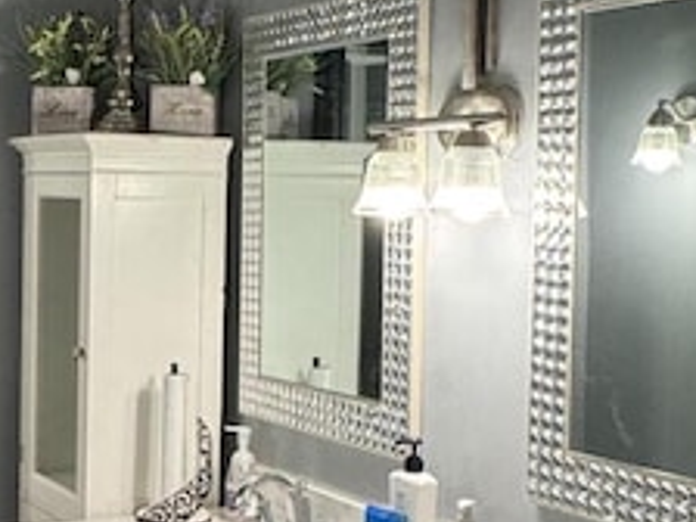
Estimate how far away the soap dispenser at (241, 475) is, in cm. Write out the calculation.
Edge pixels: (242, 423), (237, 515)
Real span ~ 18.6 cm
Span in the image = sqrt((242 - 237)**2 + (515 - 423)**2) = 92 px
Focal length ~ 1390 px
Distance from the camera = focal length * real span / span in the image = 1390 * 18.6 / 92 = 281.0 cm
